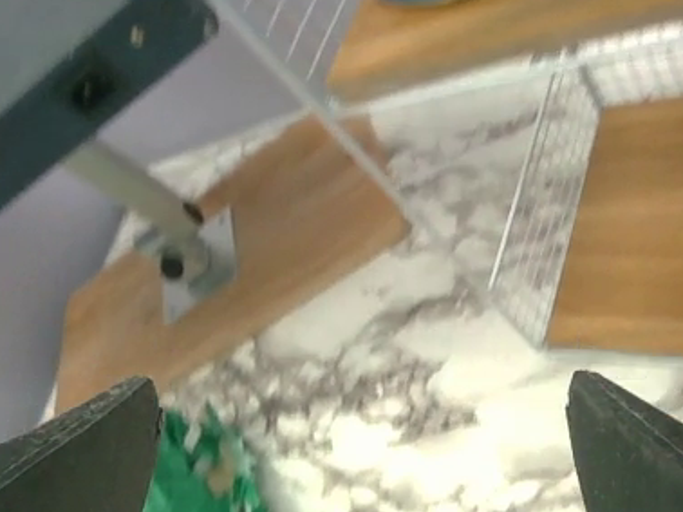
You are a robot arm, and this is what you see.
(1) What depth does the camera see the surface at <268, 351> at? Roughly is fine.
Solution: The surface at <268, 351> sits about 62 centimeters away.
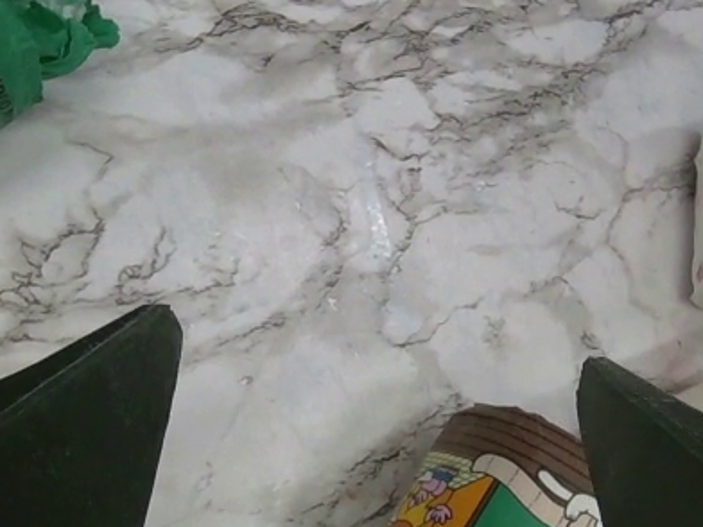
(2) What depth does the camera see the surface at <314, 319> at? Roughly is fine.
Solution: The surface at <314, 319> sits about 31 centimeters away.
